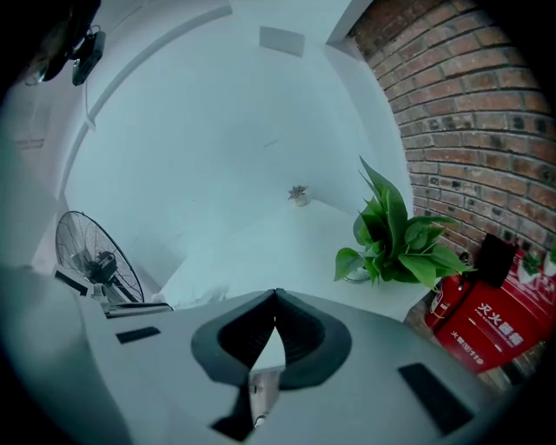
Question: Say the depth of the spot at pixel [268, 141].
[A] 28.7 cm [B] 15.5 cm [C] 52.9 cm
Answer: C

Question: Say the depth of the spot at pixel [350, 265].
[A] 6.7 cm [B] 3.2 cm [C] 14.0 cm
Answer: C

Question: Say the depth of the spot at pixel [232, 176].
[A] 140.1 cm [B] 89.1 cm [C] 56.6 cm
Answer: C

